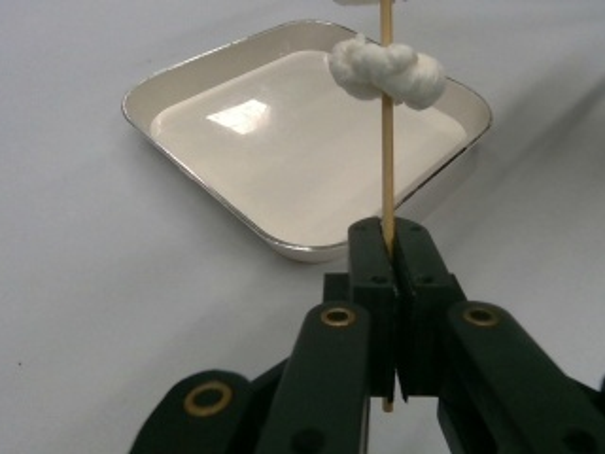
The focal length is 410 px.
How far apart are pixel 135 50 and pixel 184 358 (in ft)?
0.725

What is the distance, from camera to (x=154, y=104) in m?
0.226

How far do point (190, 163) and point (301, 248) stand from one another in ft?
0.277

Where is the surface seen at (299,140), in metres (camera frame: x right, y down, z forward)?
(-0.001, -0.045, 0.217)

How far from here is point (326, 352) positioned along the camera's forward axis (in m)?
0.061

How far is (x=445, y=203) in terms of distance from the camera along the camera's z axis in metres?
0.193

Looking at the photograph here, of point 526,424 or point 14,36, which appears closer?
point 526,424

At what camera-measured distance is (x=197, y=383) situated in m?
0.062

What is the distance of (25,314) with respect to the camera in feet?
0.517

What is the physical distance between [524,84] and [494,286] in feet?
0.562

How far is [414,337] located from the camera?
2.90 inches

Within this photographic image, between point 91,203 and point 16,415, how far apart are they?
0.090 m

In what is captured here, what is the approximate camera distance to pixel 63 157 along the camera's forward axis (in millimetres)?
212

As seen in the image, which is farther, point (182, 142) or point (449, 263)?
point (182, 142)

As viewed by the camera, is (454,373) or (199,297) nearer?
(454,373)

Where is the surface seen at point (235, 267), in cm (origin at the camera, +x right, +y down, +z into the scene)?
(-2.7, 1.6, 17.0)

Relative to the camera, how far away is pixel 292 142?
0.217m
